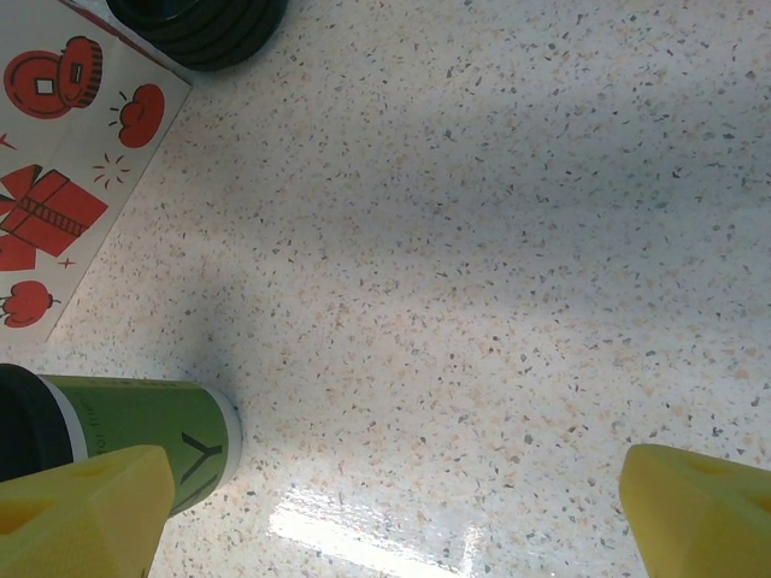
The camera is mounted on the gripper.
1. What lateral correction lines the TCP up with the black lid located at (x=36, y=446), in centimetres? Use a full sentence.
Measured sideways from the fingers, the position of the black lid located at (x=36, y=446) is 12 centimetres to the left.
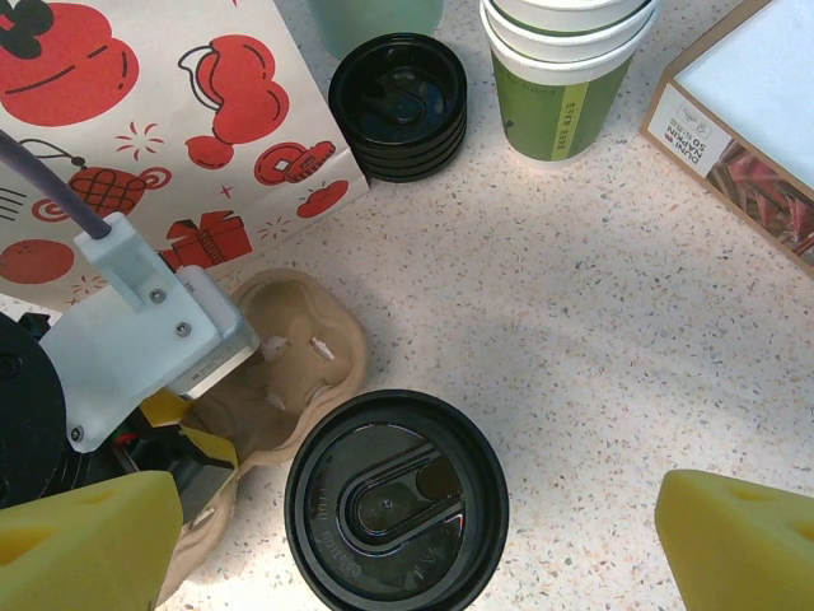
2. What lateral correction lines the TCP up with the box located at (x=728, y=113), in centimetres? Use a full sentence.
Measured sideways from the fingers, the position of the box located at (x=728, y=113) is 19 centimetres to the right.
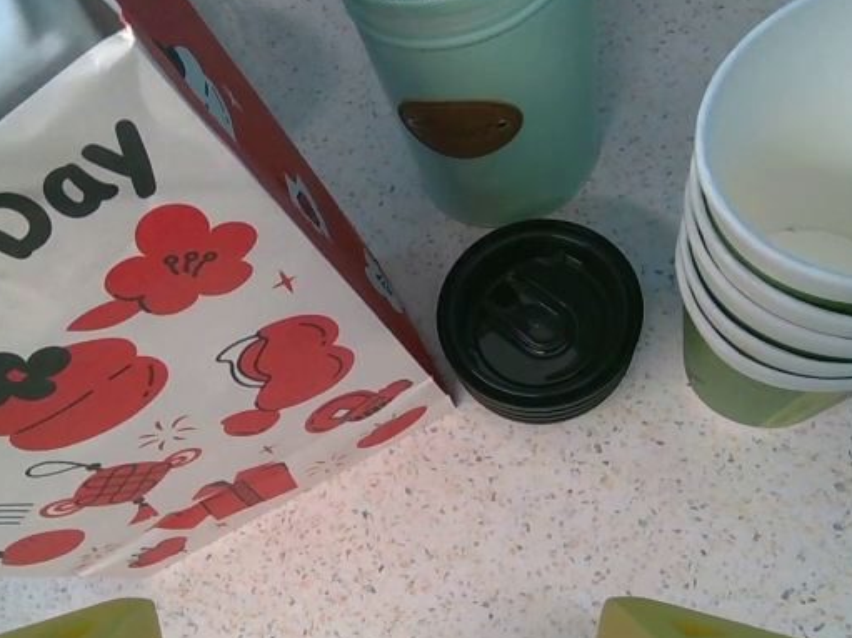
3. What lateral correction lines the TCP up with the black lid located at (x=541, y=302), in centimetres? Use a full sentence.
Measured sideways from the fingers, the position of the black lid located at (x=541, y=302) is 8 centimetres to the right.
